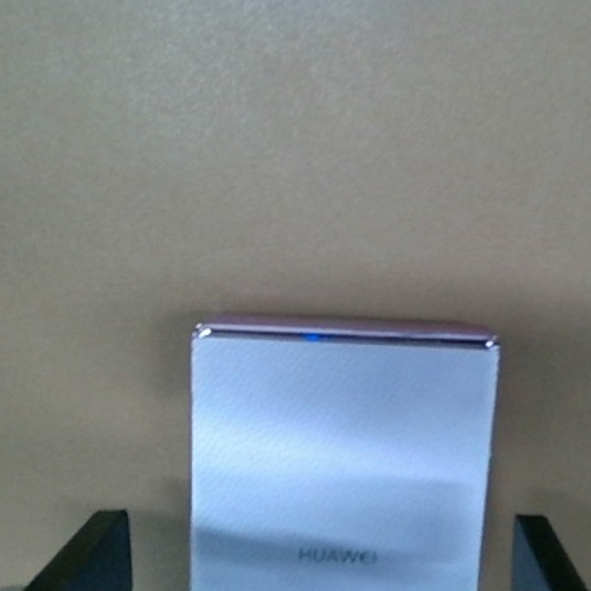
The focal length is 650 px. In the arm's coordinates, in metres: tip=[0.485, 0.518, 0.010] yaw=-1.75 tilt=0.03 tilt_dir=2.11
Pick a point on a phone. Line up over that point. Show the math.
Phone: at (337, 480)
Where the gripper would land: (328, 531)
Error right in the picture: about 0.003 m
Error up in the picture: about 0.017 m
Picture right, in the arm's axes = (cos(yaw), sin(yaw)) = (cos(-1.75), sin(-1.75)) = (-0.178, -0.984)
Picture up, in the arm's axes = (-sin(yaw), cos(yaw)) = (0.984, -0.178)
Move = error right * picture right + error up * picture up = 0.003 * (-0.178, -0.984) + 0.017 * (0.984, -0.178) = (0.016, -0.006) m
New position = tip + move = (0.485, 0.518) + (0.016, -0.006) = (0.501, 0.512) m
Length of the move = sqrt(0.016^2 + (-0.006)^2) = 0.017 m
Already lined up (within 0.02 m)? 0.017 < 0.02, so yes
